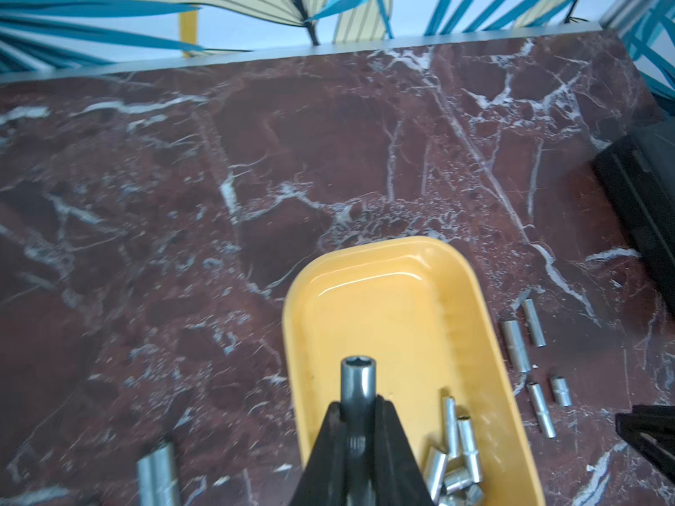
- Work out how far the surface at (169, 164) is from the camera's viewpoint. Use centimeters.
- Somewhere near 31.1 cm.
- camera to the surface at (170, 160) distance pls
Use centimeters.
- Looks like 31.2 cm.
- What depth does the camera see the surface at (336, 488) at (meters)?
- The camera is 0.062 m from the surface at (336, 488).
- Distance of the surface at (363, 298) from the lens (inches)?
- I'd say 11.3 in.
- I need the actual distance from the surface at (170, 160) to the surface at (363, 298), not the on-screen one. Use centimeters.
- It comes to 24.3 cm.
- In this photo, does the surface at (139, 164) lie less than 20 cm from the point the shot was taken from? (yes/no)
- No
